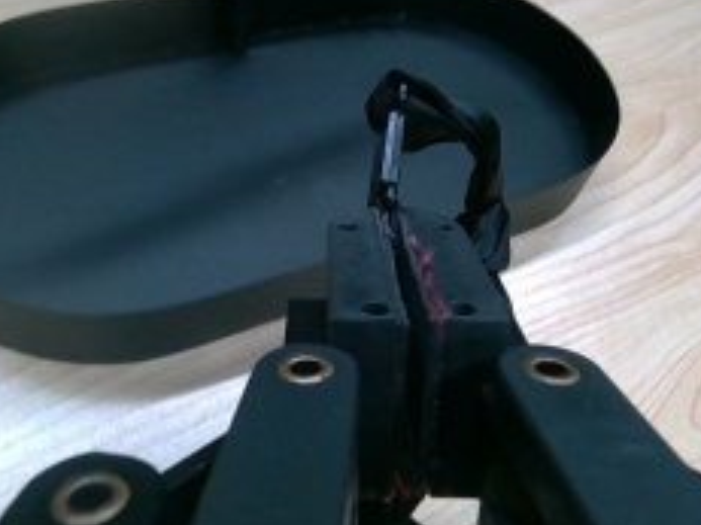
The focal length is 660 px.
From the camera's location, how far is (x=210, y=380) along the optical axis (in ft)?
0.688

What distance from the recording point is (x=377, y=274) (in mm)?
93

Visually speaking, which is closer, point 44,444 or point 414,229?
point 414,229

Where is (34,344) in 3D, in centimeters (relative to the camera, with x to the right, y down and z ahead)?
(-9.5, 2.5, 19.6)

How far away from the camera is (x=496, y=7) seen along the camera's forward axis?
335mm

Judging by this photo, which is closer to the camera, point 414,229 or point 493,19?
point 414,229

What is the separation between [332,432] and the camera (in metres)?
0.063

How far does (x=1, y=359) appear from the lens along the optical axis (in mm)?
200

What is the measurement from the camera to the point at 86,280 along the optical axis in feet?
0.726

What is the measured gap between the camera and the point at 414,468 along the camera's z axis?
0.086 metres

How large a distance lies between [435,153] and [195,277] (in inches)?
4.83

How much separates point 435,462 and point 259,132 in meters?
0.215

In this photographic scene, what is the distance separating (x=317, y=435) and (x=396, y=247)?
5.0 centimetres

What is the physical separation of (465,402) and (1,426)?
0.519 feet

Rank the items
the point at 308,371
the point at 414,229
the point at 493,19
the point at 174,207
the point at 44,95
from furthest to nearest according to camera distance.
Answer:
1. the point at 493,19
2. the point at 44,95
3. the point at 174,207
4. the point at 414,229
5. the point at 308,371

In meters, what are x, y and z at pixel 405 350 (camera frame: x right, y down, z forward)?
(0.007, 0.011, 0.083)

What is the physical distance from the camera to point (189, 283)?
0.752ft
